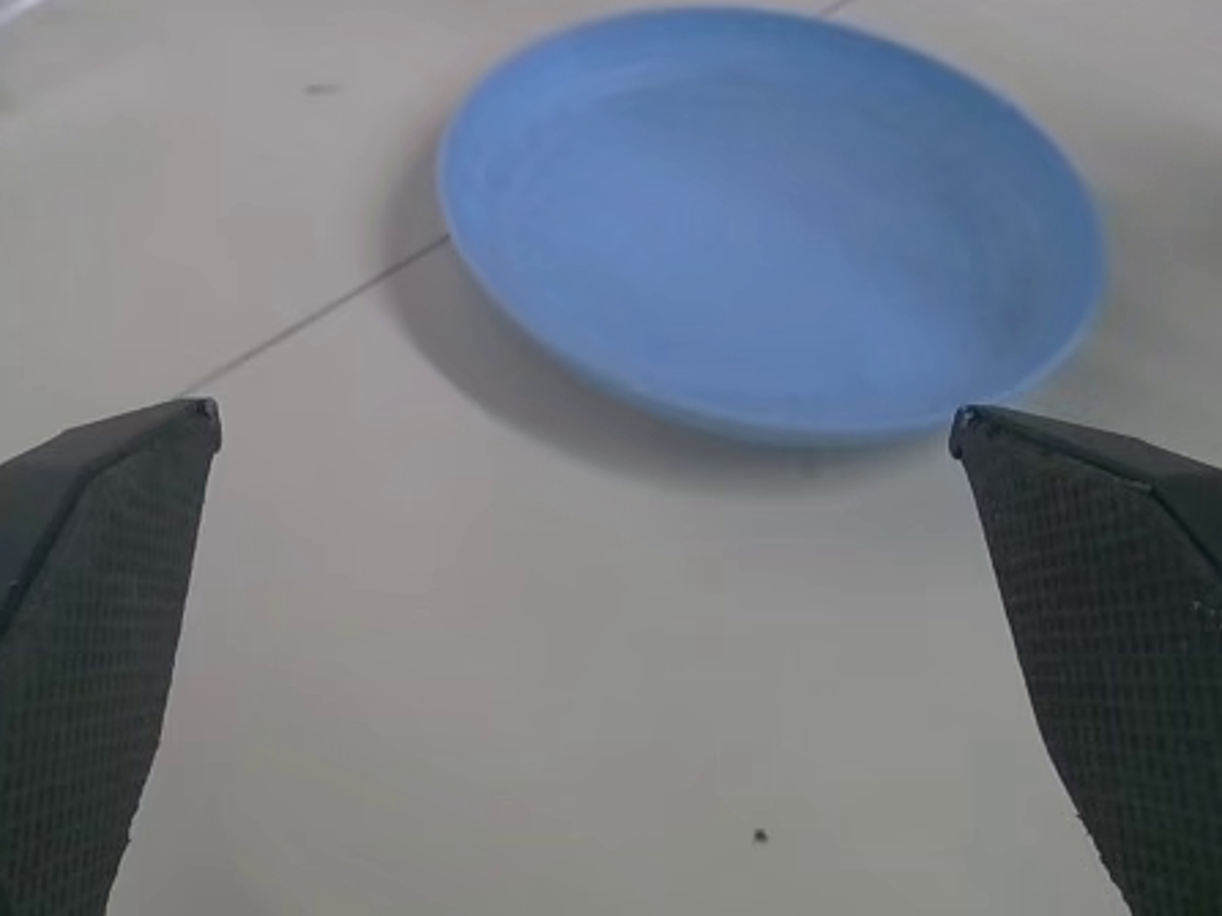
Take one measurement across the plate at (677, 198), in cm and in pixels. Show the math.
True span ≈ 18.8 cm
Edges: (450, 132), (1089, 320)
Apparent span = sqrt((1089 - 450)^2 + (320 - 132)^2) = 666 px
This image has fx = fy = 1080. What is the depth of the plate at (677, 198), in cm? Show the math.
Distance = focal length * true span / apparent span = 1080 * 18.8 / 666 = 30.5 cm
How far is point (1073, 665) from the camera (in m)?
0.084
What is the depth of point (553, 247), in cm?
31.9
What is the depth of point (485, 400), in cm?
28.6
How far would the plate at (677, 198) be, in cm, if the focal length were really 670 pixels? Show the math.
Distance = focal length * true span / apparent span = 670 * 18.8 / 666 = 18.9 cm
